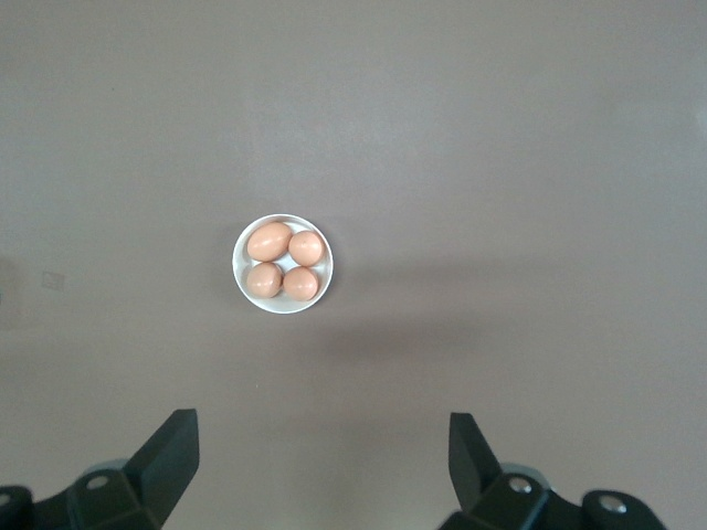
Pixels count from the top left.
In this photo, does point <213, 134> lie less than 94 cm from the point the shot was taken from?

yes

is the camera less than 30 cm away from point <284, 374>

no

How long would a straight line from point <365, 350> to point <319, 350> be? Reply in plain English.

Point <365, 350> and point <319, 350> are 6.0 cm apart.

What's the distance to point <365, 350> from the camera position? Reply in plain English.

The estimated depth of point <365, 350> from the camera is 56.7 cm.

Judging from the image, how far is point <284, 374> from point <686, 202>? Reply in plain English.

A straight line from point <284, 374> to point <686, 202> would be 55.7 cm long.

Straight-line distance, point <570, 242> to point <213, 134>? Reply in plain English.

The direct distance between point <570, 242> and point <213, 134> works out to 46.6 cm.

